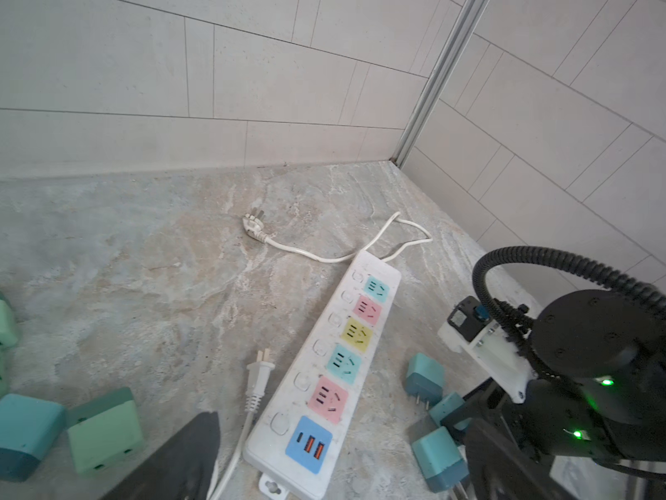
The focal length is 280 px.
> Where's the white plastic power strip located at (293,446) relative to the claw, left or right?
For alignment with the white plastic power strip located at (293,446), the direction of travel is left.
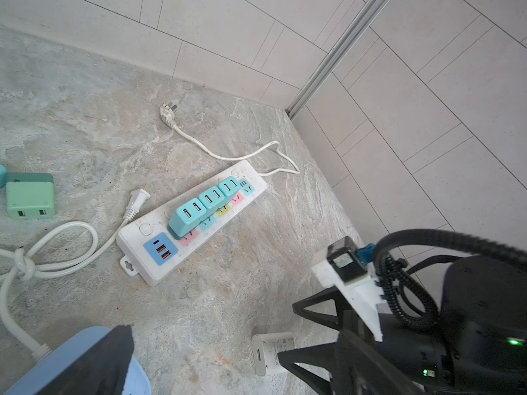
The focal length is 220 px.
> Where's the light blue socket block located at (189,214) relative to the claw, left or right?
For alignment with the light blue socket block located at (189,214), the direction of travel is left.
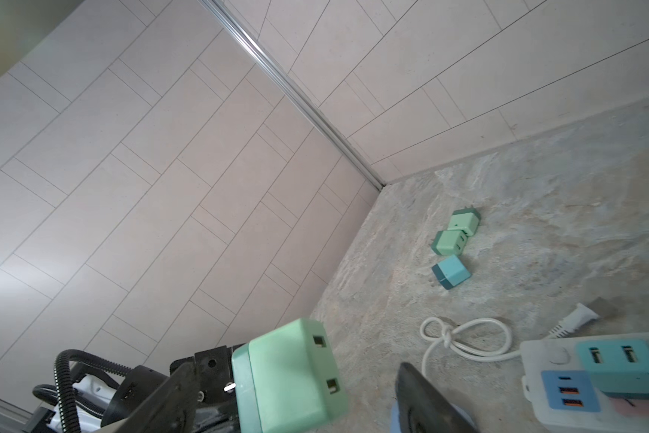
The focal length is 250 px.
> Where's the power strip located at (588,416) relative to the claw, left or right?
For alignment with the power strip located at (588,416), the direction of travel is right.
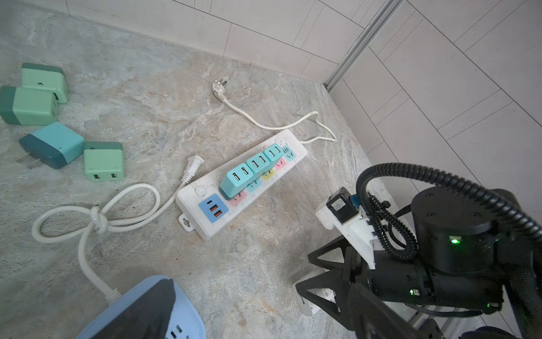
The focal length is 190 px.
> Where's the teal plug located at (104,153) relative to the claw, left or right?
For alignment with the teal plug located at (104,153), the direction of travel is left.
